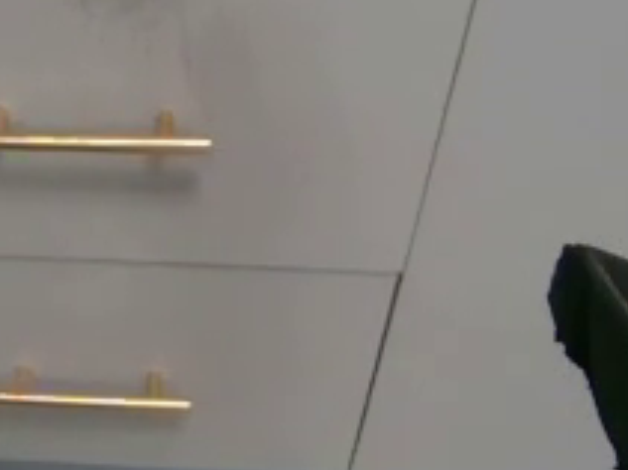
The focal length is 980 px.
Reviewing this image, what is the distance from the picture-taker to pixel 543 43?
1.844ft

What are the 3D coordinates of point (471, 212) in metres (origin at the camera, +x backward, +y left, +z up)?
(-0.637, -0.094, 0.013)

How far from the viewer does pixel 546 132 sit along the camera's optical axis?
601 mm

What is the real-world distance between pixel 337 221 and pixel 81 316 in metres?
0.191

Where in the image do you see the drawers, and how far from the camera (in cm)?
(96, 87), 54.6 cm

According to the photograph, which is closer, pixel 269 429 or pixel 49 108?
pixel 49 108

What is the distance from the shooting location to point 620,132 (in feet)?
1.993

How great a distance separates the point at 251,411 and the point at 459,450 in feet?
0.572

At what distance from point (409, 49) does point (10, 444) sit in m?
0.453

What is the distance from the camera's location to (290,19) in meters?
0.533

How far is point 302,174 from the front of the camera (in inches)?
23.77

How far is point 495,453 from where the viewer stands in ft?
2.667

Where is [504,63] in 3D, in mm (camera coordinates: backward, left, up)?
(-567, -100, 92)

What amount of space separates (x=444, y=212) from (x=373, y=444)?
24.5 centimetres

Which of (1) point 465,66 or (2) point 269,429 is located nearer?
(1) point 465,66

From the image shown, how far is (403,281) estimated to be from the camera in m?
0.672

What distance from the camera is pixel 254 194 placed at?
2.003 ft
